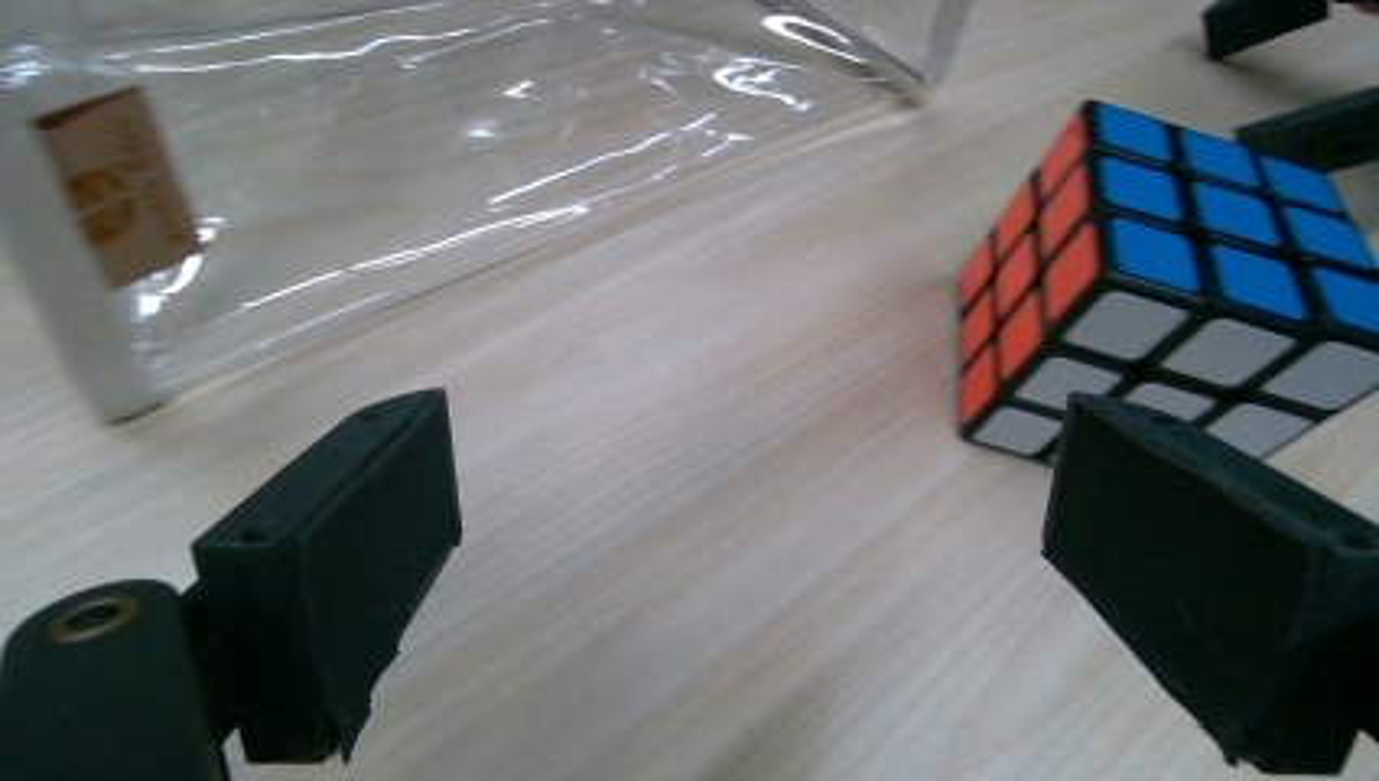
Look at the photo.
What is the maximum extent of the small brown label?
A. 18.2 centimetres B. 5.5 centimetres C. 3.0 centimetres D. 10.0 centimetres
C.
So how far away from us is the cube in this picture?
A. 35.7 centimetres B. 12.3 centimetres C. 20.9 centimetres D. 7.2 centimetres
B.
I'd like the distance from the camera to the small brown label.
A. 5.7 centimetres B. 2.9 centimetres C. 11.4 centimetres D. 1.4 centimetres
C.
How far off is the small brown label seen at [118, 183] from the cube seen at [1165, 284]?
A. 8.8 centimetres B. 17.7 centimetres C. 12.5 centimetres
B.
